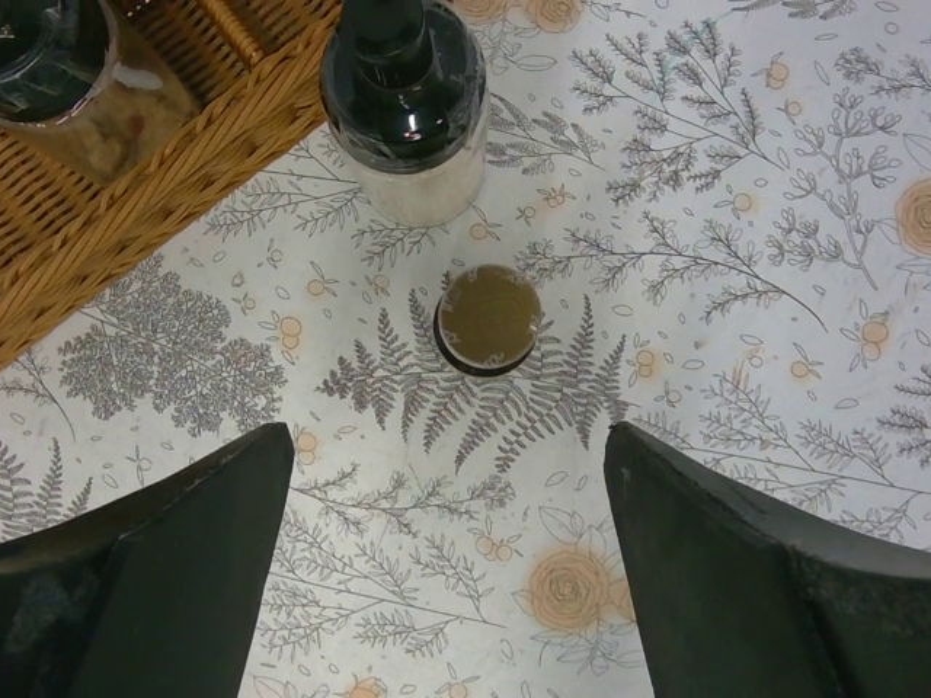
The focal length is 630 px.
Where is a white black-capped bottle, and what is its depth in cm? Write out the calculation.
Position in the image: (405, 102)
Endpoints: (326, 113), (485, 113)
Span in the image = 485 - 326 = 159 px
Physical span ≈ 5.5 cm
Distance = focal length × physical span / span in the image = 630 × 5.5 / 159 = 21.8 cm
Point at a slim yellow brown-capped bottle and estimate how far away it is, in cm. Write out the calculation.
Position in the image: (490, 319)
Endpoints: (437, 307), (535, 333)
Span in the image = √((535 - 437)² + (333 - 307)²) = 101 px
Physical span ≈ 2.7 cm
Distance = focal length × physical span / span in the image = 630 × 2.7 / 101 = 16.8 cm
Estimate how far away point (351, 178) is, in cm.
32.5
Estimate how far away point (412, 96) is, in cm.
20.5
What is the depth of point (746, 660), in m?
0.077
